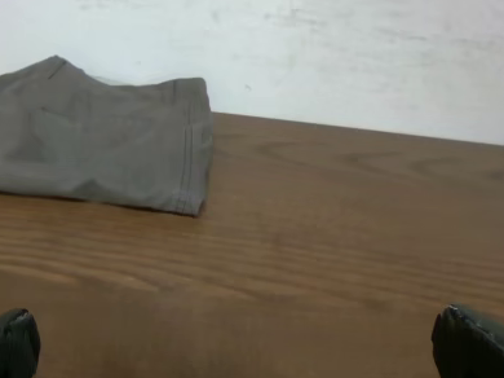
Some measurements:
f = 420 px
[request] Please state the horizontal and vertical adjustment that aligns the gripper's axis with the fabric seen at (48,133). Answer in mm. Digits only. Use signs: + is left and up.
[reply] [194, -73]
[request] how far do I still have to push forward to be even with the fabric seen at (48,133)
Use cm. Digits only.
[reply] 33.6
